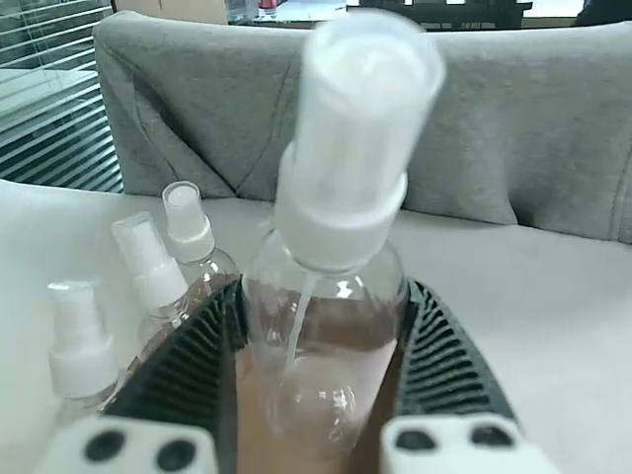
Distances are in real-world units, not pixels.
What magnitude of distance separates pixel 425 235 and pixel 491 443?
399mm

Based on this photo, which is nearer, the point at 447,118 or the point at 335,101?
the point at 335,101

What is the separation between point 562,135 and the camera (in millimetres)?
355

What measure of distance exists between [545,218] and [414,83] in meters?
0.414

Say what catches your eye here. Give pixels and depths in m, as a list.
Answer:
- spray-topped bottle (330, 247): 0.098 m

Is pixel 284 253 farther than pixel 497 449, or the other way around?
pixel 284 253

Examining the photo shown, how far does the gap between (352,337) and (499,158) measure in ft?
1.036

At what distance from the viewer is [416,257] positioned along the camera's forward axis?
1.433ft

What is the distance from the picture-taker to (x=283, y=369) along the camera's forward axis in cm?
12.9

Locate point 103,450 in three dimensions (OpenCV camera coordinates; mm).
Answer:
(-35, 34, 71)

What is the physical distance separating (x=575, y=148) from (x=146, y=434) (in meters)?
0.384

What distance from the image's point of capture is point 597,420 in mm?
285

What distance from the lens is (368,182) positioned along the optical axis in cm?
8.4

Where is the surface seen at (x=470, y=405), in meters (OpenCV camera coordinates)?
(0.028, 0.032, 0.086)

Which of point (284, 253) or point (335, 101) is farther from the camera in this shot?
point (284, 253)

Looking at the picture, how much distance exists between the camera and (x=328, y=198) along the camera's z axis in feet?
0.289

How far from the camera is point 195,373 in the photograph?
0.318 ft

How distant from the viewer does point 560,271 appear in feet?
1.338
